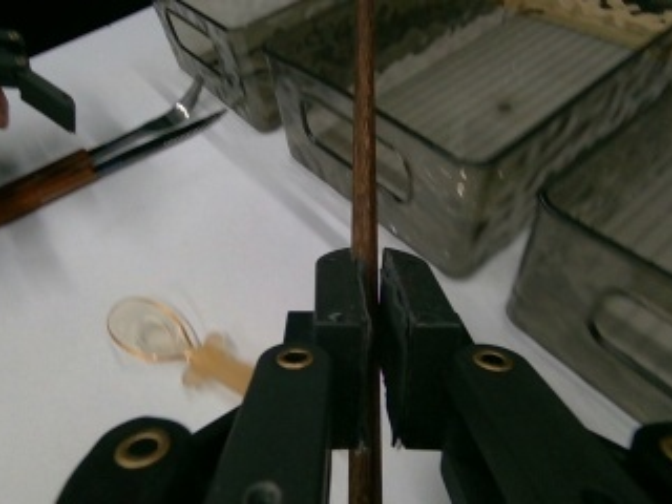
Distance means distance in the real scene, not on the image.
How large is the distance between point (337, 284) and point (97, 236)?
249mm

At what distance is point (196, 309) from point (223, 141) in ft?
0.466

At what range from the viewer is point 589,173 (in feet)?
0.572

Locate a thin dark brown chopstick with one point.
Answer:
[364,135]

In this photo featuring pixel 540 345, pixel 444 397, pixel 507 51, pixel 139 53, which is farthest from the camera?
pixel 139 53

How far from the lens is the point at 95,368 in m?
0.224

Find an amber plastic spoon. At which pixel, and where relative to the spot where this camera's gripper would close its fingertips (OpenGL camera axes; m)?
[154,332], offset (-0.099, -0.035, -0.121)

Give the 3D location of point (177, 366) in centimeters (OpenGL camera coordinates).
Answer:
(-7.7, -5.6, -22.0)

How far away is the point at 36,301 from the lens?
0.257 meters

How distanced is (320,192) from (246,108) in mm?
91

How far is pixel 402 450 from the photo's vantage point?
0.600 ft

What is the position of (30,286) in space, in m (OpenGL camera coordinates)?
(-0.183, -0.021, -0.265)

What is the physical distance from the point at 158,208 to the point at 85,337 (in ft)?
0.307

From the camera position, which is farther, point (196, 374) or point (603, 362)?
point (196, 374)

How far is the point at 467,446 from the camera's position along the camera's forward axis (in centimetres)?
6.8

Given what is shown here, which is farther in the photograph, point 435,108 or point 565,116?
point 435,108

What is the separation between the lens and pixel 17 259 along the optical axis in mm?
281

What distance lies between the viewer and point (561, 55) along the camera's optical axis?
0.336 m

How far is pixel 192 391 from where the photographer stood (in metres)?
0.210
